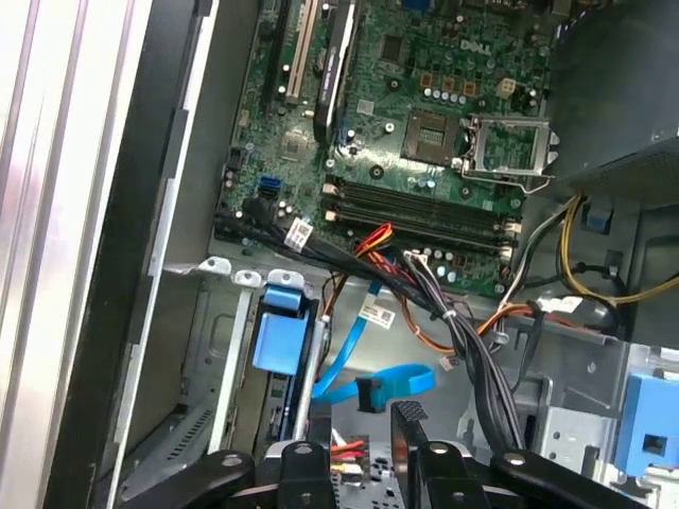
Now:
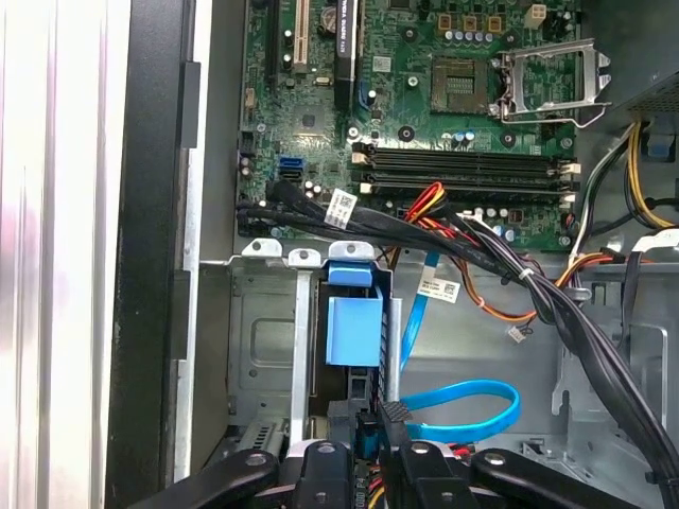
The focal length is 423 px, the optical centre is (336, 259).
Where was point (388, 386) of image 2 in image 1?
[302, 392]
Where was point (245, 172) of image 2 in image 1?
[228, 184]
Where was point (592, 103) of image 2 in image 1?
[539, 174]
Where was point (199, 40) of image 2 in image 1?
[191, 92]
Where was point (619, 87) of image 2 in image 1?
[564, 164]
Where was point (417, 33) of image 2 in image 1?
[401, 85]
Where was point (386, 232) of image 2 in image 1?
[335, 261]
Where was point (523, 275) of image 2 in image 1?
[446, 315]
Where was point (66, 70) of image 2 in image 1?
[85, 64]
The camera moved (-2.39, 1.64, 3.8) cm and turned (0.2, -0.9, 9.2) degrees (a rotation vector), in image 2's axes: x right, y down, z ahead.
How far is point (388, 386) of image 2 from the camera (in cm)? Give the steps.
Match in image 1: (302, 392)
Lens distortion: small
With the camera's turn undone = (302, 392) rotated by (-0.2, 0.9, -9.2) degrees = (330, 397)
Shift in x = 330 - 388 = -58 px
Pixels from centre = 330 - 336 = -6 px
Depth = (focal length * move right - pixels from centre * move ahead) / shift = (423 * (-2.39) - (-6) * 3.8) / (-58) = (-1010.97 - (-22.8)) / (-58) = -988.17 / (-58) = 17.0 cm
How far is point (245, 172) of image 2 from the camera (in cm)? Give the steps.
Match in image 1: (228, 184)
Lens distortion: small
With the camera's turn undone = (228, 184) rotated by (-0.2, 0.9, -9.2) degrees = (225, 203)
Shift in y = 203 - 172 = 31 px
Pixels from centre = 203 - 259 = -56 px
Depth = (focal length * move down - pixels from centre * move ahead) / shift = (423 * 1.64 - (-56) * 3.8) / 31 = (693.72 - (-212.8)) / 31 = 906.52 / 31 = 29.2 cm
